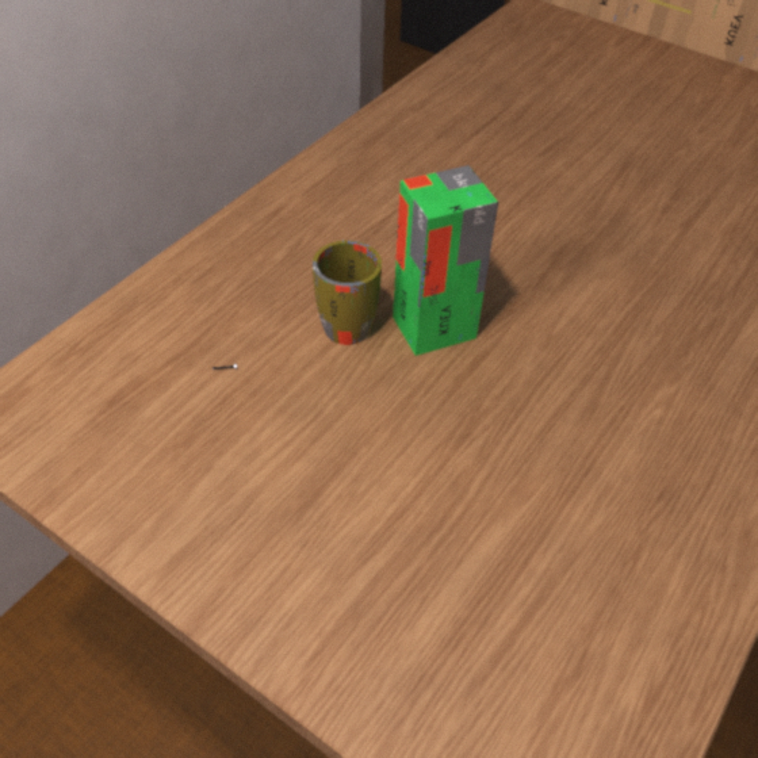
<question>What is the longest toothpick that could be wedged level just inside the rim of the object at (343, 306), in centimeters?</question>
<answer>6 cm.</answer>
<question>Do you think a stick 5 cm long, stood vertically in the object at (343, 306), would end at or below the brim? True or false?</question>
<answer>True.</answer>
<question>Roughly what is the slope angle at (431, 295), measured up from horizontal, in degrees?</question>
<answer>90°.</answer>
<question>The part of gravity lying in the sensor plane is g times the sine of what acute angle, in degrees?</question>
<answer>41°.</answer>
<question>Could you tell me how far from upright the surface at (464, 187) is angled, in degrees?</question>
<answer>90°.</answer>
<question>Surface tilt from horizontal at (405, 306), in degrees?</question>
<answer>90°.</answer>
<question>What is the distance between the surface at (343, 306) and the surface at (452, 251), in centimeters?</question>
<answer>12 cm.</answer>
